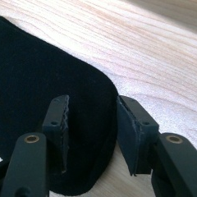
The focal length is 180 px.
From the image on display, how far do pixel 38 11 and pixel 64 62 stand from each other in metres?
0.067

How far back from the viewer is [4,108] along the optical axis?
101 millimetres

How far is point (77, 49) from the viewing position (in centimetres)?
13.1

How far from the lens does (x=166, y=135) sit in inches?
2.77

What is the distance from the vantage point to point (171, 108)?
0.118 meters

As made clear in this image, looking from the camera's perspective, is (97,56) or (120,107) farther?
(97,56)

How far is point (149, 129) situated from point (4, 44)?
0.351 ft

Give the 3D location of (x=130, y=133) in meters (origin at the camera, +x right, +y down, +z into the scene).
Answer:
(0.013, 0.015, 0.076)

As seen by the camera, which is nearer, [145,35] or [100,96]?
[100,96]

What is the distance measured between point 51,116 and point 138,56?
8.0cm

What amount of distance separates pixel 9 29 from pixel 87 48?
0.188ft

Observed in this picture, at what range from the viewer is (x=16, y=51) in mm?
111

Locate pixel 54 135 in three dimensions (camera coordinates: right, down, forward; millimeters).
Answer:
(-17, 15, 68)

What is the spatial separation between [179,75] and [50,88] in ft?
0.273

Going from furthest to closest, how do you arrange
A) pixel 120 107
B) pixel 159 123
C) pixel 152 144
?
pixel 159 123 → pixel 120 107 → pixel 152 144

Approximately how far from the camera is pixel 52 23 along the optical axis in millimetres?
137

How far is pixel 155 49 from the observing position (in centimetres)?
12.7

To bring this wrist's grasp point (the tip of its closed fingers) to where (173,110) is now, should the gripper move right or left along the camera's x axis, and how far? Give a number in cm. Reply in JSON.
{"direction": "right", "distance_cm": 5.1}

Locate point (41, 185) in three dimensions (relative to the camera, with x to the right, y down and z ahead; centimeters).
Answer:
(-1.5, 2.3, 4.5)

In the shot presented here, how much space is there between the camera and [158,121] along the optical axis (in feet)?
0.384

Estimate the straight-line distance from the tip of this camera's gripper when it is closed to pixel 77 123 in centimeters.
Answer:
1.9

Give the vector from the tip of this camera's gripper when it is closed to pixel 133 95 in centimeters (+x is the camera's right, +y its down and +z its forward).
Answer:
(2.7, -0.8, 0.9)

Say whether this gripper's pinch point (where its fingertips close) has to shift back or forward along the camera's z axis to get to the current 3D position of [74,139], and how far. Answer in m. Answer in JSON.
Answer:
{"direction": "back", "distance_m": 0.017}

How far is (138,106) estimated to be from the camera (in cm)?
8.5

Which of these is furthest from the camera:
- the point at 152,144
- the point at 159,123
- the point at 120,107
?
the point at 159,123
